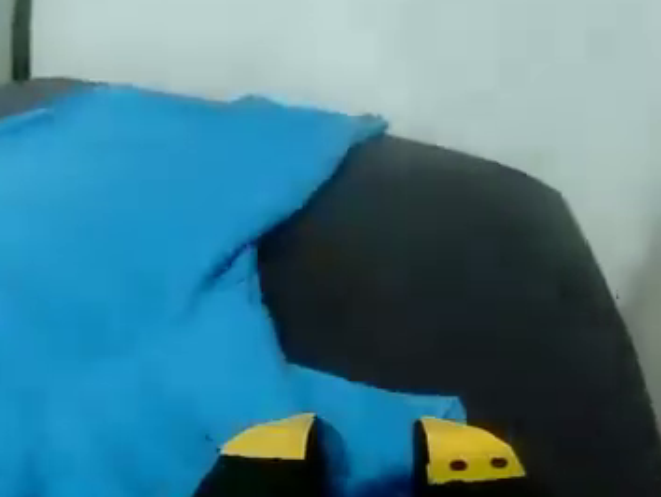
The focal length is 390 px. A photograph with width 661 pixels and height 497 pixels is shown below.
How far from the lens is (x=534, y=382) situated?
15.6 cm

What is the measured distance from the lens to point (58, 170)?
260 mm

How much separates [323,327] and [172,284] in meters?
0.074

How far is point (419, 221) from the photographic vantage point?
28.7 cm

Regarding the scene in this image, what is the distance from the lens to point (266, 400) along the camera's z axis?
5.05 inches

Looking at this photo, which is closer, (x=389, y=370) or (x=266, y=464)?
(x=266, y=464)

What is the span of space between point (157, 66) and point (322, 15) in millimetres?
338

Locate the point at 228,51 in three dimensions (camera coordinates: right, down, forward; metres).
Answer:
(-0.171, -0.314, 0.566)

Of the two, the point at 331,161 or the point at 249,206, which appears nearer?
the point at 249,206

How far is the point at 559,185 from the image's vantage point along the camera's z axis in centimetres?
47.3

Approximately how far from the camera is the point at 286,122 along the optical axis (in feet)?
1.370

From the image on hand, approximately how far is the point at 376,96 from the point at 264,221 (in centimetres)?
35.6

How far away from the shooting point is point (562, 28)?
0.377m

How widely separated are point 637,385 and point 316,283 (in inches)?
7.24

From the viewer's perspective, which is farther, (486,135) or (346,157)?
(486,135)

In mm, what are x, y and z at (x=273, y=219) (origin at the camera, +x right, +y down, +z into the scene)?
(-36, -18, 246)

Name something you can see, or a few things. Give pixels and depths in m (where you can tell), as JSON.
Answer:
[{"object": "table", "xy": [452, 277], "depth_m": 0.226}, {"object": "cloth", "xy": [23, 296]}]

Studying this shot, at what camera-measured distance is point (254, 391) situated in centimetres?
13.2
